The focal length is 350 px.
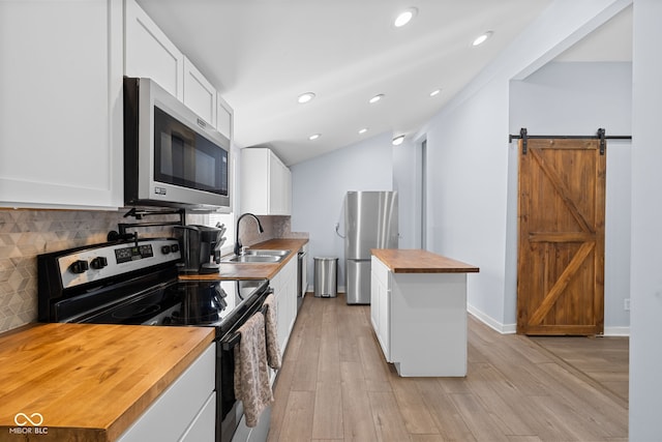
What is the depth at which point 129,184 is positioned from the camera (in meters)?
1.21

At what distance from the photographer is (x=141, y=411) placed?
688 mm

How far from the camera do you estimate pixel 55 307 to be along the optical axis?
46.4 inches

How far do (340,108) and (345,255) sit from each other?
240cm

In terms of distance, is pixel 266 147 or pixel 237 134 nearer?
pixel 237 134

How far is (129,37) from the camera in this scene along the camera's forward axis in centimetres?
121

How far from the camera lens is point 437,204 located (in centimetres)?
589

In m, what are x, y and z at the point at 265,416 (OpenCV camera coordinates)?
(-0.34, 1.02, 1.84)

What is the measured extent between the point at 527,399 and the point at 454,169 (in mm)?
3370

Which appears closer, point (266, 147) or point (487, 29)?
point (487, 29)

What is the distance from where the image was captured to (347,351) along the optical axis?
321 centimetres

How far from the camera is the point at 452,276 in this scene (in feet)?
8.88

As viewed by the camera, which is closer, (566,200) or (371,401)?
(371,401)

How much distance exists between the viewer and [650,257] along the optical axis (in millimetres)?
1569

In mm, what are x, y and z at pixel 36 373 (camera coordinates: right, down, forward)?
(-664, 343, 794)

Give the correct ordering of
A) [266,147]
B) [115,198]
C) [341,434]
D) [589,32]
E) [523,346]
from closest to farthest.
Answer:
[115,198]
[341,434]
[589,32]
[523,346]
[266,147]

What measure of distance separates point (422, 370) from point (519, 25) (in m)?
3.19

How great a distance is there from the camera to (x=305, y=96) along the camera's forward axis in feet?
10.2

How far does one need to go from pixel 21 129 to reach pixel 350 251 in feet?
15.4

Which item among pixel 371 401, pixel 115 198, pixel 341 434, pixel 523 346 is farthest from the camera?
pixel 523 346

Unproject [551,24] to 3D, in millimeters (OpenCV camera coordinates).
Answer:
(1909, -1699, 3043)

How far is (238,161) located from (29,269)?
3.05 metres

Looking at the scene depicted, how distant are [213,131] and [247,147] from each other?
2.36 meters
